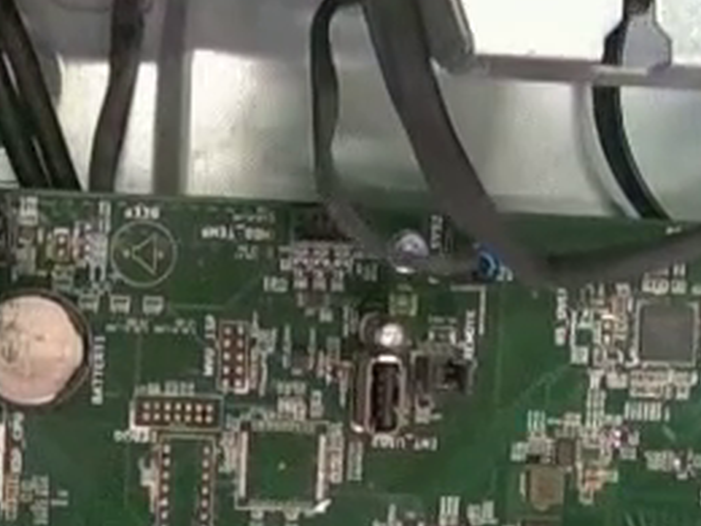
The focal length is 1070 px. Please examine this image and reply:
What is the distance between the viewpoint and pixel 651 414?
21.8cm

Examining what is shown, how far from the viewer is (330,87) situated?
0.223 meters

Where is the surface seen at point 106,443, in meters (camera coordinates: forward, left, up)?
(0.200, 0.047, -0.035)

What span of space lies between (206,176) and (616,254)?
0.081 meters

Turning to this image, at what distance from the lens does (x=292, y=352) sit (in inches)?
8.13

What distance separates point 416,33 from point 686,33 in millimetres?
32

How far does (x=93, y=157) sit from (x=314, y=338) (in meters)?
0.058

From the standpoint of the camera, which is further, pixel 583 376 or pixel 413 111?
pixel 583 376

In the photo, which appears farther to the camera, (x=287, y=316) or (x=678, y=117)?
(x=678, y=117)

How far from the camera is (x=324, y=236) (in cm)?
20.7

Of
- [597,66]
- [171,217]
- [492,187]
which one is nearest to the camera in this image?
[597,66]

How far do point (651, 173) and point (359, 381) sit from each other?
7.9 cm

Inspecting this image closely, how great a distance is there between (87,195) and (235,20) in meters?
0.049

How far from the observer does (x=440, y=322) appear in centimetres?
21.2

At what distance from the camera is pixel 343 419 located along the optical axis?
208 millimetres

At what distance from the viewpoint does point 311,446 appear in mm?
207

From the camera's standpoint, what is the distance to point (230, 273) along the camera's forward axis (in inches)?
8.09

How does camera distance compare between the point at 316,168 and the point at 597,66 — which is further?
the point at 316,168

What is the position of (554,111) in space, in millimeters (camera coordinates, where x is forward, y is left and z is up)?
(231, -41, 31)

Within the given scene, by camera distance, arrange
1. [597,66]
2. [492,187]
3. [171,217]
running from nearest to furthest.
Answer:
[597,66], [171,217], [492,187]

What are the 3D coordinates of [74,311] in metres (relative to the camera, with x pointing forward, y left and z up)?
(0.197, 0.052, -0.009)

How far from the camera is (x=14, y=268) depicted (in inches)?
7.83

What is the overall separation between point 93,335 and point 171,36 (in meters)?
0.065
